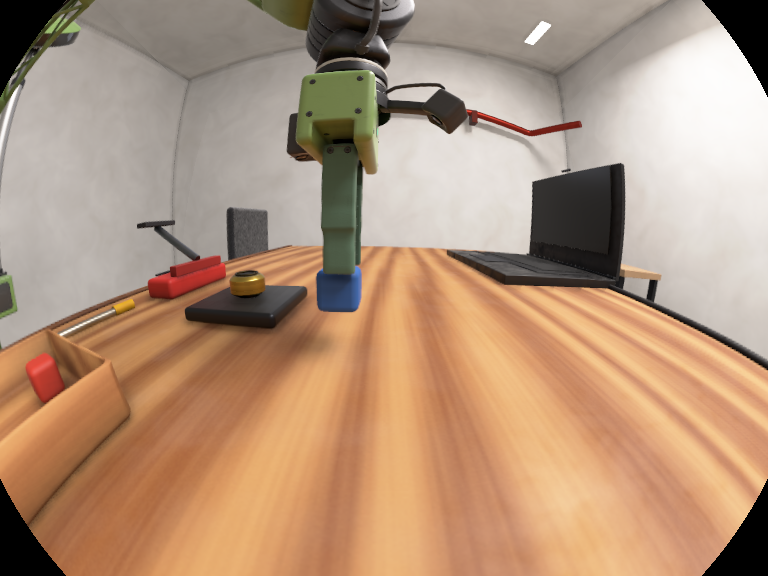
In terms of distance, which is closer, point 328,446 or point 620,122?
point 328,446

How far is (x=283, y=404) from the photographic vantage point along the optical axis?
140 millimetres

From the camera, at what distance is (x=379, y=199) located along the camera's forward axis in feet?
7.810

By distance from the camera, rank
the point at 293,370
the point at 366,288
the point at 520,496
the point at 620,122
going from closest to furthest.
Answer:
1. the point at 520,496
2. the point at 293,370
3. the point at 366,288
4. the point at 620,122

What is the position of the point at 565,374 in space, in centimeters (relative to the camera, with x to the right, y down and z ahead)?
(14.8, 7.0, 16.6)

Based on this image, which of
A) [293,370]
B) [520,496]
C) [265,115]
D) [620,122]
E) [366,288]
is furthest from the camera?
[265,115]

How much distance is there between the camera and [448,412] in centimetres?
13.9

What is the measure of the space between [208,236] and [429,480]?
3186 millimetres

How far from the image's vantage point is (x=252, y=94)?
6.761 feet

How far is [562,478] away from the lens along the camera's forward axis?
0.078 m

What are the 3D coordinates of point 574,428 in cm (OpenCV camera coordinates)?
(11.4, 8.4, 10.8)

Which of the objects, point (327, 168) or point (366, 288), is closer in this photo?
point (327, 168)

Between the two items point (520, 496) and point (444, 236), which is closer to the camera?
point (520, 496)

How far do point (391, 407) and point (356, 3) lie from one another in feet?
0.956

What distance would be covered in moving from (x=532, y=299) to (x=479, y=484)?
36.9cm

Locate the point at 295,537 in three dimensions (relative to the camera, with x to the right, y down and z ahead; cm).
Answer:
(-3.3, 9.2, 6.0)

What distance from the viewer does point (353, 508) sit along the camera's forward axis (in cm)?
7.7

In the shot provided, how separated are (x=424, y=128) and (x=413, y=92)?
0.439 m

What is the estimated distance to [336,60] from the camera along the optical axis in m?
0.137

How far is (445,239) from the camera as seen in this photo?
2469mm

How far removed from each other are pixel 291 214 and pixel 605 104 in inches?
133.66

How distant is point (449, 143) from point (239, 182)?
2.223m

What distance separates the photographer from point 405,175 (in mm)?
2322
